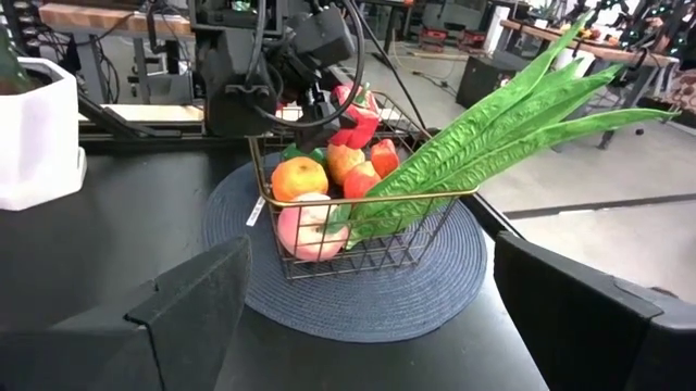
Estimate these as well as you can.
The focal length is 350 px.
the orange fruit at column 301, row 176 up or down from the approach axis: down
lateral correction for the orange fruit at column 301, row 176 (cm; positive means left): 6.5
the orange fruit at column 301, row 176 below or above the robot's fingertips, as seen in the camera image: above
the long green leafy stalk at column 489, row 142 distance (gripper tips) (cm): 23.5
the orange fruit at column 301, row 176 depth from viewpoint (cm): 43.4
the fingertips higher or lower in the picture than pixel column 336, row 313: higher
